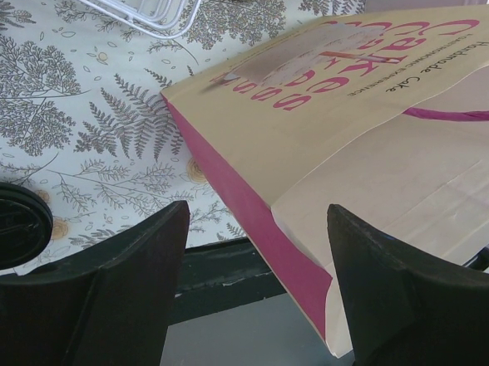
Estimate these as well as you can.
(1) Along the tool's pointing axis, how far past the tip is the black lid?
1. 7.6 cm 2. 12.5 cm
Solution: 1.
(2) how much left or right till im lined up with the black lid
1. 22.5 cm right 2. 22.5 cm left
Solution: 2.
